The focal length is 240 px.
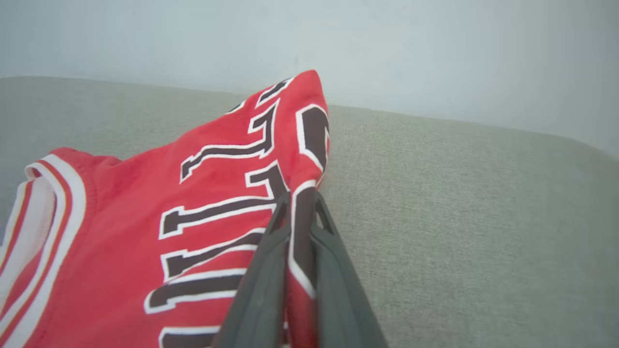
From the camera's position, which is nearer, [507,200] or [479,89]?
[507,200]

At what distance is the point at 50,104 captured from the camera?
315 mm

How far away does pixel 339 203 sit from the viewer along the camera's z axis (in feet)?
0.63

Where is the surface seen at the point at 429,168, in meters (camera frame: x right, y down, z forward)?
(0.115, -0.023, 0.226)

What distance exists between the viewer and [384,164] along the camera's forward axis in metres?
0.23

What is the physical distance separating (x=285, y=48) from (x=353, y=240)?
0.37m

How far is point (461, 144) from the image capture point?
0.852 ft

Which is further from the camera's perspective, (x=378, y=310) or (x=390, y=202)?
(x=390, y=202)

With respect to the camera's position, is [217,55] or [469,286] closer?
[469,286]

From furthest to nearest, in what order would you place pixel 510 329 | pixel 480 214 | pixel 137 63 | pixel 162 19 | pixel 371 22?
pixel 137 63 > pixel 162 19 > pixel 371 22 > pixel 480 214 > pixel 510 329

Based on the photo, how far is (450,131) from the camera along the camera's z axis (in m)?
0.28

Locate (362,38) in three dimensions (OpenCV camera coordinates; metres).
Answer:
(0.083, -0.243, 0.370)

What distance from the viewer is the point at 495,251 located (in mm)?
166

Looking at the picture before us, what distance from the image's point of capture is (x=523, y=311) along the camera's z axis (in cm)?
13.9

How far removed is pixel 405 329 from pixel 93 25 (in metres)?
0.68

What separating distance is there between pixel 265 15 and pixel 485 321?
465mm

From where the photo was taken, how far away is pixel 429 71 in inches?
15.13

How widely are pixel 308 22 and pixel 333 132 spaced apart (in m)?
0.23

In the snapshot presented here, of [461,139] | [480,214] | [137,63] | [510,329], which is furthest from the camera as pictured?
[137,63]

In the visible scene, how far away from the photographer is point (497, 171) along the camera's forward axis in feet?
0.75

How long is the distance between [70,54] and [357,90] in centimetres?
61.3

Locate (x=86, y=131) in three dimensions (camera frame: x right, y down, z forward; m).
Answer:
(-0.255, -0.068, 0.260)

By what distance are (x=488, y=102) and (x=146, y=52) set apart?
2.092 ft
